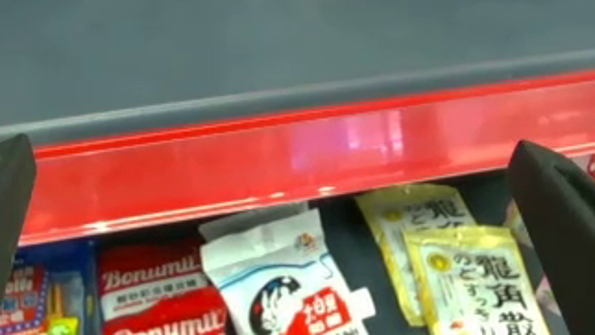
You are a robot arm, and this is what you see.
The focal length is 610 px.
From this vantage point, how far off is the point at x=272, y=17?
0.320m
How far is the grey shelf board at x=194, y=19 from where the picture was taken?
0.315m
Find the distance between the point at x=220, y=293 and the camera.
0.628m
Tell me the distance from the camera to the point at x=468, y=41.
0.308m
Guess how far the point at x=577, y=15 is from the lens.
0.334m
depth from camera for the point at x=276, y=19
0.318m
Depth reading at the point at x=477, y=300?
0.676m
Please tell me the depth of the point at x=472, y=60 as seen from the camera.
0.294m
